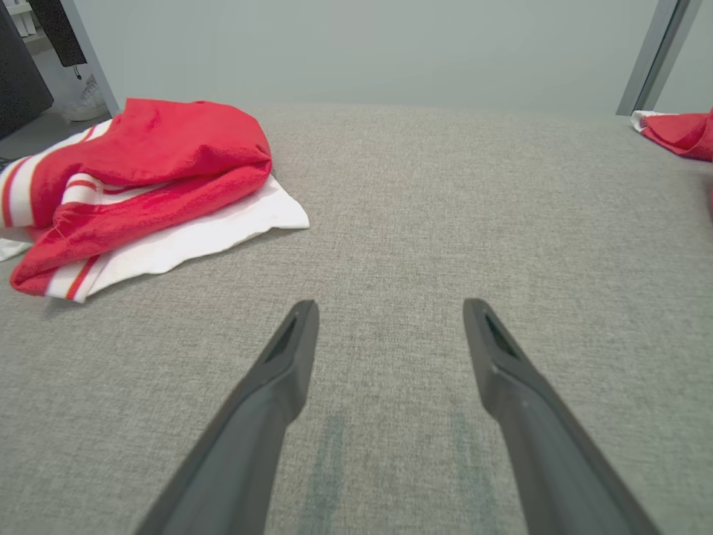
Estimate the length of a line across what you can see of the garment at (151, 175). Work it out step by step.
Actual size: about 14.8 cm
Opposite edges: (31, 240), (256, 120)
Apparent size = sqrt((256 - 31)^2 + (240 - 120)^2) = 255 px
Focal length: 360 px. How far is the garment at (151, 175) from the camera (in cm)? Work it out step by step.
Depth = focal length * actual size / apparent size = 360 * 14.8 / 255 = 20.9 cm
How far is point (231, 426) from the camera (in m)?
0.07
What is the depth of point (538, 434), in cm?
6.6
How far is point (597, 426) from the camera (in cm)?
13.6
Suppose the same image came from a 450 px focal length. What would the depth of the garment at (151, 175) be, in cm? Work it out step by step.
Depth = focal length * actual size / apparent size = 450 * 14.8 / 255 = 26.1 cm
